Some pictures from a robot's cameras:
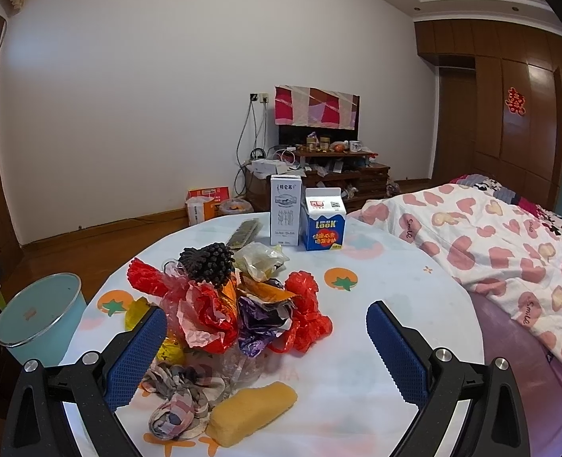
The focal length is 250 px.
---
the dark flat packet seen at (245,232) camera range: 18.9 inches
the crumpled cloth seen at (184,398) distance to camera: 6.1 inches
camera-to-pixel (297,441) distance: 5.9 inches
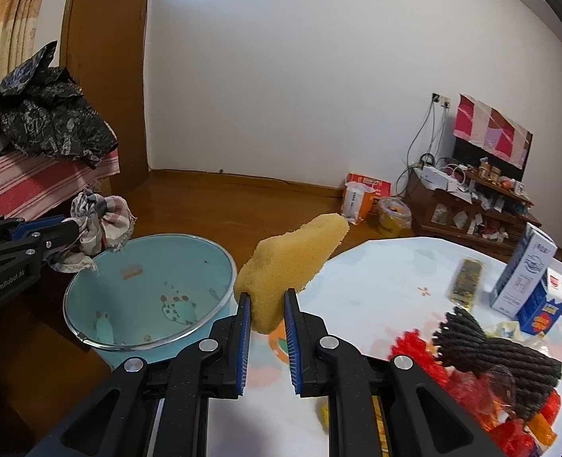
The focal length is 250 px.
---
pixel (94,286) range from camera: 10.4 inches
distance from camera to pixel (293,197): 76.7 inches
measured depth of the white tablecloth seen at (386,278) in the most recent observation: 11.1 inches
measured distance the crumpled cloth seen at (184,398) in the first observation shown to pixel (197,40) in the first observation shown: 89.5 inches
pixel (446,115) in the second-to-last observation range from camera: 119.7 inches
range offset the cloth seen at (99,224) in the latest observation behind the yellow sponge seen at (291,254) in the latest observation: 1.9 inches
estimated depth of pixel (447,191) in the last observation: 52.8 inches
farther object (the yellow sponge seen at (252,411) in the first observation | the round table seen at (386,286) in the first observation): the round table
